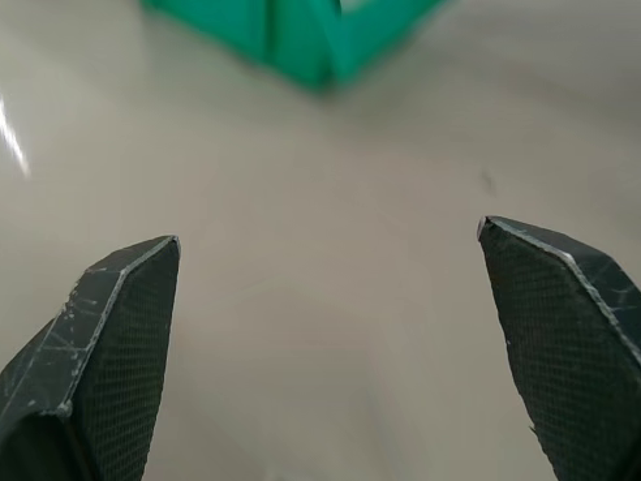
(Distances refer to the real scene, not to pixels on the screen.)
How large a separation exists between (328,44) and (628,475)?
200 millimetres

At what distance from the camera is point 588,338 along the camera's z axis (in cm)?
7.1

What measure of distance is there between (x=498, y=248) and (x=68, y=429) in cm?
7.5

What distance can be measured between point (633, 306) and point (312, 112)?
0.622ft

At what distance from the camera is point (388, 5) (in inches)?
9.91

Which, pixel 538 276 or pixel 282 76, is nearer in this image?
pixel 538 276

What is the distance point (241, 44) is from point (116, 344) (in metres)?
0.226

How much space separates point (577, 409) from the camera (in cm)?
7.3

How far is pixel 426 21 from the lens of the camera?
311 mm

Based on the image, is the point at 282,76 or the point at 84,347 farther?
the point at 282,76

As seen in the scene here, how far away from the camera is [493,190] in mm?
215

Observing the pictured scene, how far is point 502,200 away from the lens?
8.29 inches

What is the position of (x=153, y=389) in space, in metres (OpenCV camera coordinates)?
(-0.027, 0.024, 0.081)

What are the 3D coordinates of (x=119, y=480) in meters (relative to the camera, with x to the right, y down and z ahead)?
(-0.027, 0.032, 0.067)

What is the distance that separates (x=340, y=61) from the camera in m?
0.232

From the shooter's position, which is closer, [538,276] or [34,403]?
[34,403]

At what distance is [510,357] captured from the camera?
9.4cm

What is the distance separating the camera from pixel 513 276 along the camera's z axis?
3.59 inches

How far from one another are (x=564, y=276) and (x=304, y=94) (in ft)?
0.633

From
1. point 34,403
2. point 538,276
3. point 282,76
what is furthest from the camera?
point 282,76

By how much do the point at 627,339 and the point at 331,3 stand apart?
0.643 feet

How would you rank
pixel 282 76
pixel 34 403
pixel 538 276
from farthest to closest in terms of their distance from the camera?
pixel 282 76 → pixel 538 276 → pixel 34 403

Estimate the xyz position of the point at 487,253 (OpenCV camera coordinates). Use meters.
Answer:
(0.032, 0.002, 0.101)
